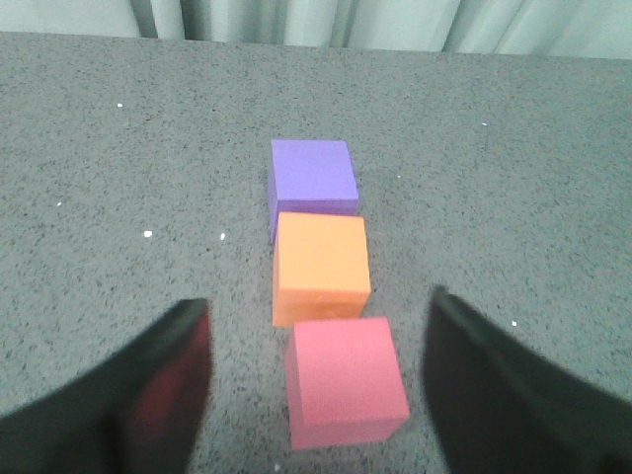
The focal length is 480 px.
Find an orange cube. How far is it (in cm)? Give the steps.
Position in the image: (321, 281)
Edges: (274, 269), (368, 269)
Apparent size = 368 − 274 = 94 px
Actual size ≈ 6.1 cm
Distance from the camera = focal length × actual size ÷ apparent size = 480 × 6.1 ÷ 94 = 31.1 cm
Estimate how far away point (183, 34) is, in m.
0.551
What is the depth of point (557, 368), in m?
0.081
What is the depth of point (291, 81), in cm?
51.9
